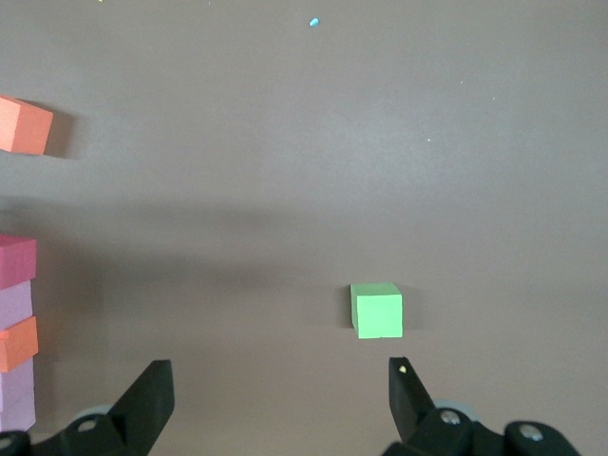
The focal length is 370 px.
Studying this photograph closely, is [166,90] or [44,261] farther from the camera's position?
[44,261]

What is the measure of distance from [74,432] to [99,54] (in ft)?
1.795

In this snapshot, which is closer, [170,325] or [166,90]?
[166,90]

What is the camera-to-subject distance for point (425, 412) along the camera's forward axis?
0.113 metres

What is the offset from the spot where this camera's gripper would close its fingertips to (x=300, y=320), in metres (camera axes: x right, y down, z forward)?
(0.003, 0.076, 0.386)

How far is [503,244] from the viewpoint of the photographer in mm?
528

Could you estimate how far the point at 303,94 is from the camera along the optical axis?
0.505 m

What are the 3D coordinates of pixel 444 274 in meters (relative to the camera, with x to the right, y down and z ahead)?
(0.202, 0.065, 0.536)

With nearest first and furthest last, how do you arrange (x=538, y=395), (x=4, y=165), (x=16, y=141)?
(x=16, y=141) → (x=4, y=165) → (x=538, y=395)

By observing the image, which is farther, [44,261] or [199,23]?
[44,261]

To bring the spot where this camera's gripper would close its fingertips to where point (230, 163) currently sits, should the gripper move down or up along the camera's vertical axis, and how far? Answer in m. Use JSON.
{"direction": "up", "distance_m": 0.153}

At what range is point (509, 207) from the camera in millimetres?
521

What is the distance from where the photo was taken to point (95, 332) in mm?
558

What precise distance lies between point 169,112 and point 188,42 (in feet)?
0.321

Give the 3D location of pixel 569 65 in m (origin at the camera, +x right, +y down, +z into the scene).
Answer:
(0.357, -0.223, 0.493)

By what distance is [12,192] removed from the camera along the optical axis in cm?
53.0

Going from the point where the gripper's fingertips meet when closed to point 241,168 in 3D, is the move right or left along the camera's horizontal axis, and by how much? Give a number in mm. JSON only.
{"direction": "left", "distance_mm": 80}

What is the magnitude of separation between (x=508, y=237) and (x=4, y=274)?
70.0cm

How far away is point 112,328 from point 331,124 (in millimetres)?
445

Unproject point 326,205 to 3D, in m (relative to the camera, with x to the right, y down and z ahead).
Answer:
(0.029, -0.034, 0.526)

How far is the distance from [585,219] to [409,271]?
0.855 feet

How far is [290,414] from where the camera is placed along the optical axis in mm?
571

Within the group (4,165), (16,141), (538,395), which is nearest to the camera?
(16,141)

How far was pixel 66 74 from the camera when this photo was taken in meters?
0.506

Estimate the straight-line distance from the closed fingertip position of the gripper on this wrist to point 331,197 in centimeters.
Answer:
37.8

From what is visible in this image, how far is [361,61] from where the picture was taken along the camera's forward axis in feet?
1.633

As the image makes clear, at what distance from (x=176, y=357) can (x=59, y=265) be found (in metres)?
0.222
